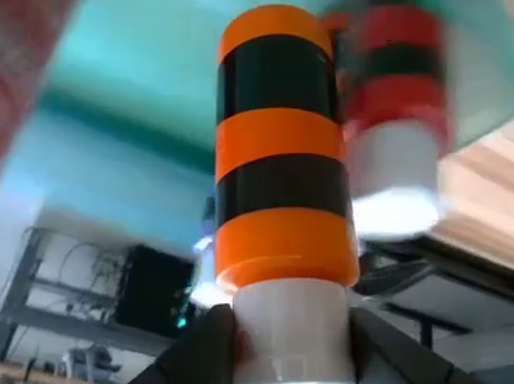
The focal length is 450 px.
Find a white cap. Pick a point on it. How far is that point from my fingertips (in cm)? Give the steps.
Where the fingertips would meet: at (302, 330), depth ≈ 11.0 cm
White cap: at (290, 310), depth ≈ 9.5 cm
Ahead = object depth - fingertip depth = 9.5 - 11.0 = -1.5 cm
Right of the fingertips ≈ -0.4 cm
Down from the fingertips ≈ -0.7 cm
Total distance = √(ahead² + right² + down²) = √((-1.5)² + (-0.4)² + (-0.7)²) = 1.7 cm
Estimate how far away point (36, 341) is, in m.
2.592
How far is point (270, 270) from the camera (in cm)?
9.8
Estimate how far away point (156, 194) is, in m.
0.252
